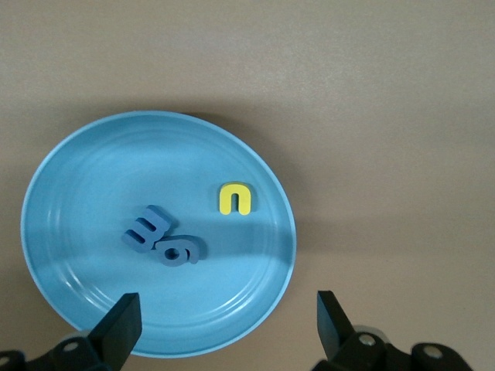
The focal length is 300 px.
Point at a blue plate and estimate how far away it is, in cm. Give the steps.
Pixel: (129, 161)
Endpoints: (33, 177), (285, 288)
Size in pixels = sqrt((285 - 33)^2 + (288 - 177)^2) = 275 px
Real size ≈ 19.3 cm
Depth = focal length * real size / size in pixels = 300 * 19.3 / 275 = 21.1 cm
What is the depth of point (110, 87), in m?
0.208
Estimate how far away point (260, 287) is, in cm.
24.2
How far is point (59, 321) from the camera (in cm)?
25.9
